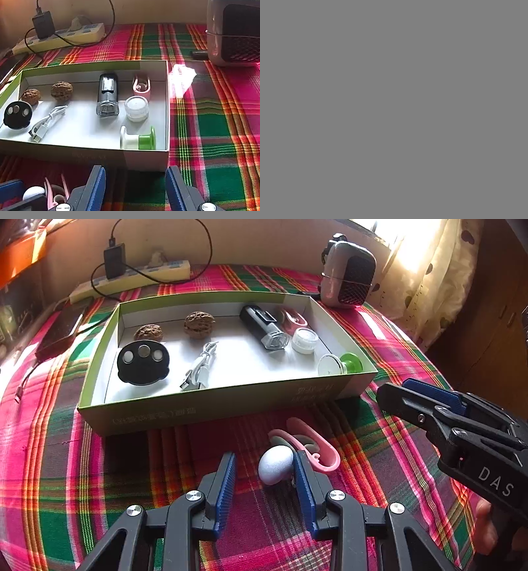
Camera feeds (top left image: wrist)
<question>Which object lies further away from the lens, the point at [185, 169] or the small heater seen at [239, 28]?</question>
<answer>small heater seen at [239, 28]</answer>
<question>Given the point at [1, 113] and the plaid cloth seen at [245, 132], return the one farther from the camera.</question>
<answer>point at [1, 113]</answer>
<question>Of the power strip seen at [64, 33] and the point at [176, 164], which one is farther from the camera?</question>
<answer>power strip seen at [64, 33]</answer>
